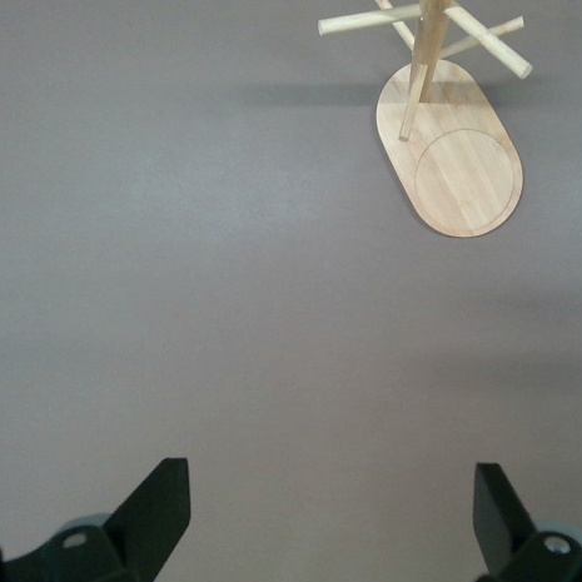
[request] Which way is the thin dowel peg at pixel (516, 63), left or right of the gripper jaws?
[reply] right
[request] Still short of the thin dowel peg at pixel (516, 63) after the jaws advance 8.6cm straight ahead? Reply YES or NO.
[reply] YES
